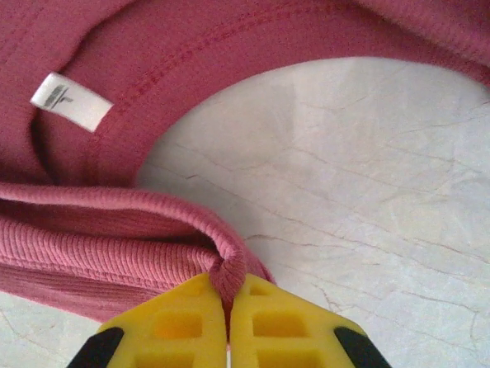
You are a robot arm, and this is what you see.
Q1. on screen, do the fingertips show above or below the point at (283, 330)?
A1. Above.

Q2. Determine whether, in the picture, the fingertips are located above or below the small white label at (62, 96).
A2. Below.

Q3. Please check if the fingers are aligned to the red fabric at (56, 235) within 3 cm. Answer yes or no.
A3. No.

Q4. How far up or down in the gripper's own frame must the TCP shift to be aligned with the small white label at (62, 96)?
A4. 5.1 cm up.

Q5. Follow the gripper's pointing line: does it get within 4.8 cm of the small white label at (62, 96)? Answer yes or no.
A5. No.

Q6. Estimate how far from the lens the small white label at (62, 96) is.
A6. 9.3 cm.

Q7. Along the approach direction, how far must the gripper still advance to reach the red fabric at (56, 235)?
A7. 1.5 cm.

